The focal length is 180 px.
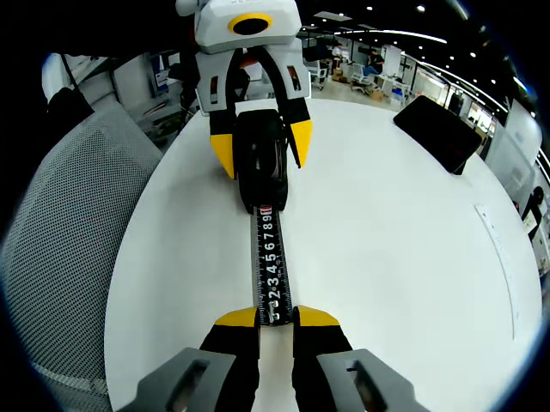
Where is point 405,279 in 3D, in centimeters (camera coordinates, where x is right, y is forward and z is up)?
(11.9, 13.2, -5.8)

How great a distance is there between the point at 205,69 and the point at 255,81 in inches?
51.98

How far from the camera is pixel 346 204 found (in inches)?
7.46

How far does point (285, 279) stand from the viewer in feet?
0.42

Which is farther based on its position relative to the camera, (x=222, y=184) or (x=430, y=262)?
(x=222, y=184)

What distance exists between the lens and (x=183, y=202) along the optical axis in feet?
0.66

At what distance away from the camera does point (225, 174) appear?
22.9cm

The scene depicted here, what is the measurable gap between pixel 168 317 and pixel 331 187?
0.22 meters

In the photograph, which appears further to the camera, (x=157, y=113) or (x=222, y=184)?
(x=157, y=113)

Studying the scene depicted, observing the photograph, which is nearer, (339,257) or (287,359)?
(287,359)

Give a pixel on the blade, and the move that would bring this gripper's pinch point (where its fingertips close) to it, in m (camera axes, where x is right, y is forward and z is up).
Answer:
(267, 262), offset (-0.011, 0.012, 0.027)

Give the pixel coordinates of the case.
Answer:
(260, 158)

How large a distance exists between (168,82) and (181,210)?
46.09 inches

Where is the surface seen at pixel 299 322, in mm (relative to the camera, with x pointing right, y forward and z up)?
(11, 82, -54)

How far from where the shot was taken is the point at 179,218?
0.609 feet

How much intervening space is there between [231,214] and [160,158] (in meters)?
0.24

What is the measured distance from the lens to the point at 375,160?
0.797 feet

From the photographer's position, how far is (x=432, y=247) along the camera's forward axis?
14.7 centimetres

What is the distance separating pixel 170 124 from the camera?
3.792ft
